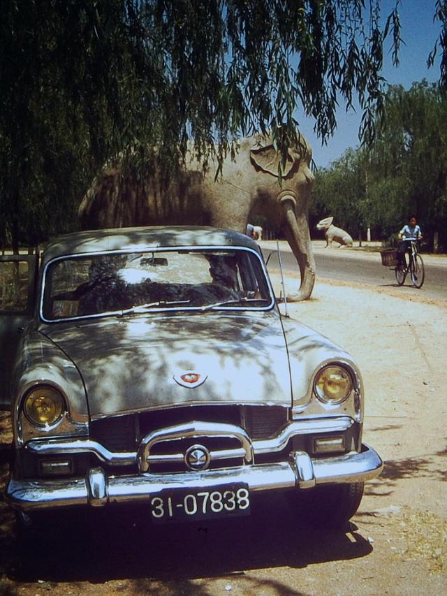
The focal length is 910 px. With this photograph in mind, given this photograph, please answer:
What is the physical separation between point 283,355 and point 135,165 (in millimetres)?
6030

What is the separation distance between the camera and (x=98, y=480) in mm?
4238

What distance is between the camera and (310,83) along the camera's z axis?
6.26 m

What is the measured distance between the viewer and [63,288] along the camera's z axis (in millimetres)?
5953

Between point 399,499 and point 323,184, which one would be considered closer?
point 399,499

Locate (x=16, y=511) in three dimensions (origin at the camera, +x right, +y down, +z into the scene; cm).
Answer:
(-109, 112, 480)

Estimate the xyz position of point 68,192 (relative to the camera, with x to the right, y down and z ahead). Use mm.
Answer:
(-2669, -1812, 15695)

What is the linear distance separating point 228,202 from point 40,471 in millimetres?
12291

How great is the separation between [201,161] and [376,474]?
12.3m

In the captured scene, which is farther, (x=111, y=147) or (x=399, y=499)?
(x=111, y=147)

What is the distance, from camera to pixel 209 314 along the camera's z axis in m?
5.69

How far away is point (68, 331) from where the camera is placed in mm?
5371

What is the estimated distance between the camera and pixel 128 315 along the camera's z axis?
18.4ft

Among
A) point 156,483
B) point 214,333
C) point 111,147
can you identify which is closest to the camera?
point 156,483

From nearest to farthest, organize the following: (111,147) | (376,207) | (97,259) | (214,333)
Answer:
(214,333) → (97,259) → (111,147) → (376,207)

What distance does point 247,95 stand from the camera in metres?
6.30

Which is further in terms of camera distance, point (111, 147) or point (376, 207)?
point (376, 207)

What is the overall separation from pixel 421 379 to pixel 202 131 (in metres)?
3.43

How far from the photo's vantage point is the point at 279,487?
171 inches

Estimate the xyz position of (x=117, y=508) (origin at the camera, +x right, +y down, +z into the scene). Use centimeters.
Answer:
(-65, 129, 560)

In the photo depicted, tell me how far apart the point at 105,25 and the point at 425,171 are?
123ft

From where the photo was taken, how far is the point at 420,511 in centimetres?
527

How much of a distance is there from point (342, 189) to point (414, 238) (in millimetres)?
47676
